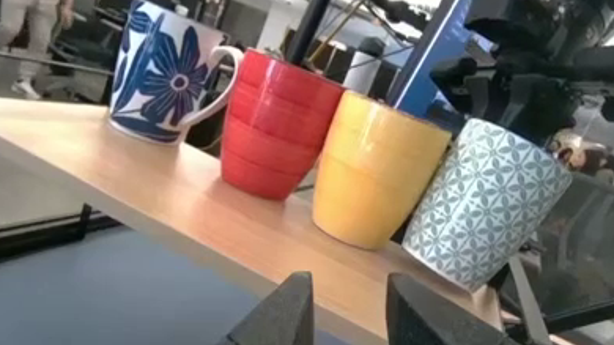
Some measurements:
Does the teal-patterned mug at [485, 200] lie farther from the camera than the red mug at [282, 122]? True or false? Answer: false
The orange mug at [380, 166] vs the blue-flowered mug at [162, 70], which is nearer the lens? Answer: It's the orange mug.
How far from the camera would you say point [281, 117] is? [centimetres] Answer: Estimated at 38.6 centimetres.
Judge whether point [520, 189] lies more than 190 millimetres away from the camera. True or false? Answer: true
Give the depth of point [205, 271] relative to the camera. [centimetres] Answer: It's roughly 57.7 centimetres from the lens.
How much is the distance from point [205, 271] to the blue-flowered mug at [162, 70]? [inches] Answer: Around 9.8 inches, point to point.
